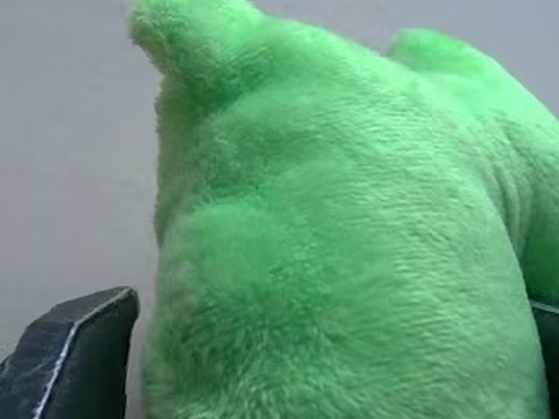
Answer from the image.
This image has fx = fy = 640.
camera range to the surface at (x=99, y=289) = 4 inches
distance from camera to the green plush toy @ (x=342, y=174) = 3 inches
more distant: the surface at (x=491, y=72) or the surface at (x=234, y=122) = the surface at (x=491, y=72)
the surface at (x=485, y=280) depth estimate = 3 inches
